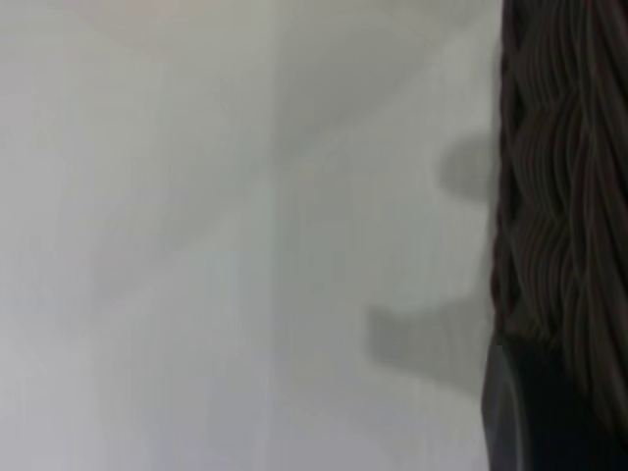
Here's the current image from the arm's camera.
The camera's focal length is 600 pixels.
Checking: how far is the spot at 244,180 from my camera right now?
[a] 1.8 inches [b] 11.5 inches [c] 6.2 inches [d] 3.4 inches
b
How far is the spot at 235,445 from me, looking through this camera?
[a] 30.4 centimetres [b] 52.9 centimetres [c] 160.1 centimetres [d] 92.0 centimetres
a
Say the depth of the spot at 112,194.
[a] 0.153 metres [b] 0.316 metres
b
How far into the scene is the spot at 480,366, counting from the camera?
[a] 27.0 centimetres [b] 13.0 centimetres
a
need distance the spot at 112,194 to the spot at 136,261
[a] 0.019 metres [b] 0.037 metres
b
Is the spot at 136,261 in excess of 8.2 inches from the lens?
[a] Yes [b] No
a
